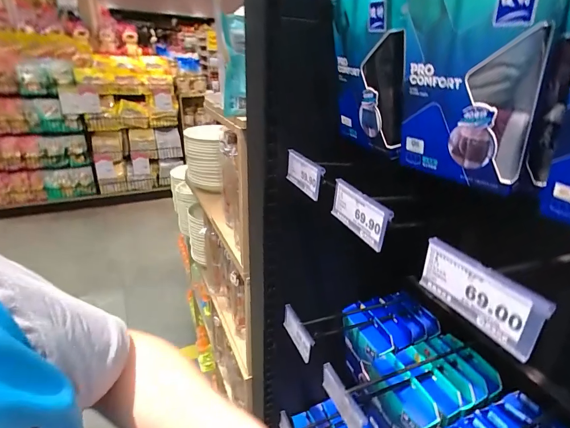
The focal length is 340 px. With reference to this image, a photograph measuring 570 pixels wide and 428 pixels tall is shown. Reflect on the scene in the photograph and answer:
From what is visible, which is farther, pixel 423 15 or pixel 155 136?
pixel 155 136

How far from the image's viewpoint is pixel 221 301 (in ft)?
3.451

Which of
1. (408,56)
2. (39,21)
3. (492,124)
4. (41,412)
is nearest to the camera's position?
(41,412)

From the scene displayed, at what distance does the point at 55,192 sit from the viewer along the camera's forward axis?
2509 millimetres

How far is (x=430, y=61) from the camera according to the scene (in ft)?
1.135

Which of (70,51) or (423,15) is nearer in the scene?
(423,15)

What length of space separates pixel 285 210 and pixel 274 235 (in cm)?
5.6

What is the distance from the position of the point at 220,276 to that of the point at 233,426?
677 millimetres

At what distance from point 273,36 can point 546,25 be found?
0.383 meters

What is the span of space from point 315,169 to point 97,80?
8.267 ft

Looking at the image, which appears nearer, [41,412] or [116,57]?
[41,412]

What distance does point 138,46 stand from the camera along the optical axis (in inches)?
96.78

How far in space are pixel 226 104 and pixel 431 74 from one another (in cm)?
35.1

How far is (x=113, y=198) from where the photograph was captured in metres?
2.686

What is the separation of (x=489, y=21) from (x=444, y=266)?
0.216 m

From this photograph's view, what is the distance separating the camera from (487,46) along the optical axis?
295 millimetres

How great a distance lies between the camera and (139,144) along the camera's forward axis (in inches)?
102.39

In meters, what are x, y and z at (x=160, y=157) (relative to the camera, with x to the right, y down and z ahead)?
(-0.934, -0.432, 2.696)

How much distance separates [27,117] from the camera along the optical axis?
90.79 inches

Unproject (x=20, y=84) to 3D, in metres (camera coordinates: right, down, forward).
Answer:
(-1.543, -0.759, 2.150)

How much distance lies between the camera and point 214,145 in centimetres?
93.3

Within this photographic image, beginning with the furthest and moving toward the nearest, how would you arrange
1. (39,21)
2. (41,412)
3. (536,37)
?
(39,21) → (536,37) → (41,412)

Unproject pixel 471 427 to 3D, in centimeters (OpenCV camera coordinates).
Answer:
(27.3, 31.0, 47.6)
